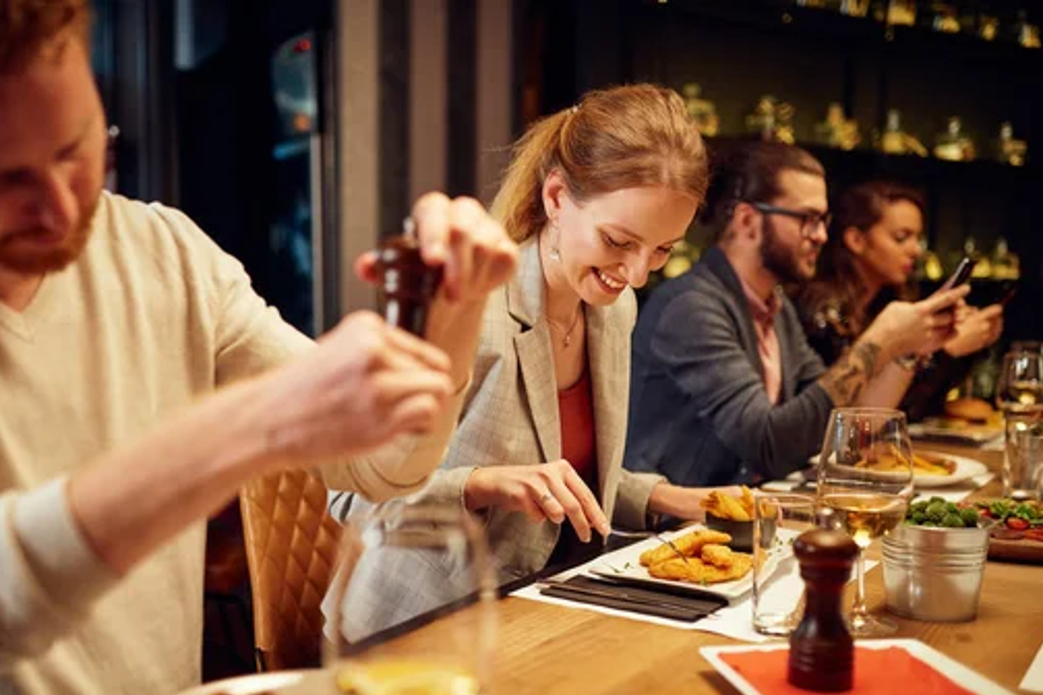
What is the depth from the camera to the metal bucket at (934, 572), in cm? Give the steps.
Edge pixels: (881, 564), (985, 564)
Actual size across the view ≈ 13.3 cm
Size in the image = 985 - 881 = 104 px
Focal length ≈ 1120 px
Depth = focal length · actual size / size in the image = 1120 · 13.3 / 104 = 143.2 cm
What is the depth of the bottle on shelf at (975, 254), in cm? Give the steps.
Edge pixels: (967, 237), (985, 278)
Actual size across the view ≈ 22.0 cm
Size in the image = √((985 - 967)² + (278 - 237)²) = 45 px
Depth = focal length · actual size / size in the image = 1120 · 22.0 / 45 = 547.6 cm
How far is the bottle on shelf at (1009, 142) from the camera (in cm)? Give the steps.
Edge pixels: (1010, 122), (1010, 165)
Actual size across the view ≈ 20.5 cm
Size in the image = 165 - 122 = 43 px
Depth = focal length · actual size / size in the image = 1120 · 20.5 / 43 = 534.0 cm
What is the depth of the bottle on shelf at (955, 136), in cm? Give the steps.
Edge pixels: (953, 115), (953, 161)
Actual size across the view ≈ 20.7 cm
Size in the image = 161 - 115 = 46 px
Depth = focal length · actual size / size in the image = 1120 · 20.7 / 46 = 504.0 cm
